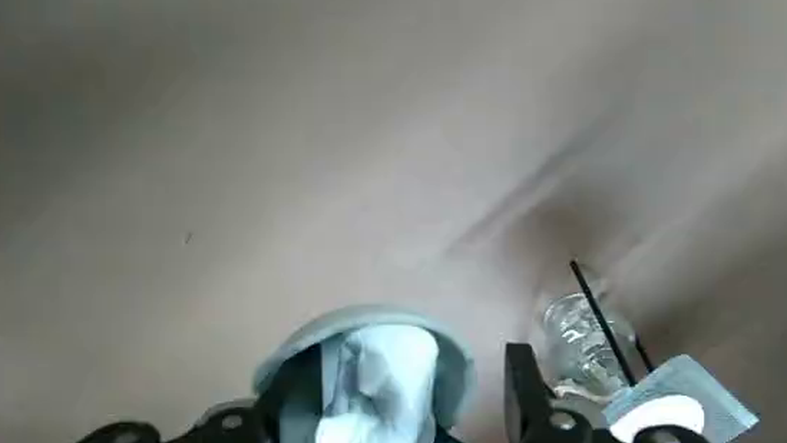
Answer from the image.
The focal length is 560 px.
wrist frame vert delta from the gripper axis to the cup at (450, 377) (centimeters; positive means down)	1.0
lateral gap from the gripper to the cup at (450, 377) (centimeters; positive means left)	-1.1
the cup at (450, 377) camera depth (centimeters)	17.4
